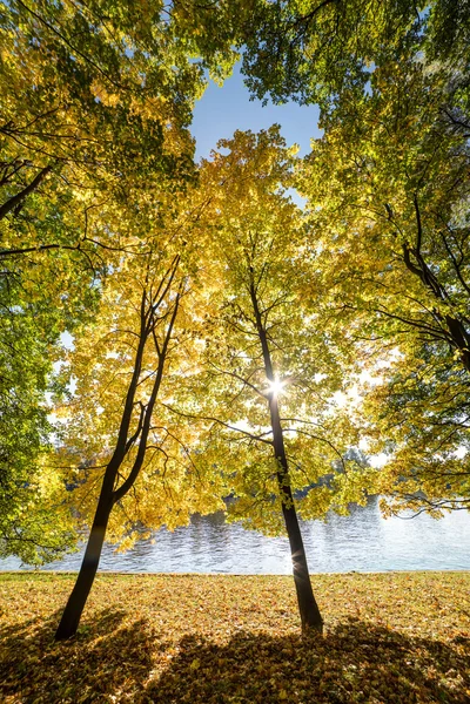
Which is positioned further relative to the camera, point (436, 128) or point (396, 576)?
point (396, 576)

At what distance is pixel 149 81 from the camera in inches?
166

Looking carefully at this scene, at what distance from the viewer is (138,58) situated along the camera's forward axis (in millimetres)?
4141

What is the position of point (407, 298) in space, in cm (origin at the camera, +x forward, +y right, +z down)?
(680, 396, -123)

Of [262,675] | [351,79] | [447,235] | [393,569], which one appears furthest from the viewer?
[393,569]

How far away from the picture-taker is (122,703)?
4.09m

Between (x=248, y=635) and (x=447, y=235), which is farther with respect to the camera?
(x=447, y=235)

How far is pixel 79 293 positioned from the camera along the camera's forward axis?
6.18 metres

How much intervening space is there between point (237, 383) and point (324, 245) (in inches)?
183

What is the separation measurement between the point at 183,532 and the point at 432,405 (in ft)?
111

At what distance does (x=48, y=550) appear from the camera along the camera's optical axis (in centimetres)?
878

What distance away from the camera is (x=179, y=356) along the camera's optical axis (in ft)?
29.7

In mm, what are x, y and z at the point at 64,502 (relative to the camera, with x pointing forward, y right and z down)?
(7859, -4548, 4016)

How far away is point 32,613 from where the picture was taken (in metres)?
8.86

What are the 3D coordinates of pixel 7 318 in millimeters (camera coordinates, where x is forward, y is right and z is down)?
(8117, -6246, -920)

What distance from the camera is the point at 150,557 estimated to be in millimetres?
22375

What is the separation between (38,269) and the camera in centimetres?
537

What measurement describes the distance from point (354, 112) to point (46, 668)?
38.6 feet

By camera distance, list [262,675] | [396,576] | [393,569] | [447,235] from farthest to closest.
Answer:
[393,569] > [396,576] > [447,235] > [262,675]

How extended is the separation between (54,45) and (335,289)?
21.3 feet

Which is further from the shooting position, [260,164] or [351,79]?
[260,164]

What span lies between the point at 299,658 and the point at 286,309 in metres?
7.41

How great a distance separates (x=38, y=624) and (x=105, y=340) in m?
7.67
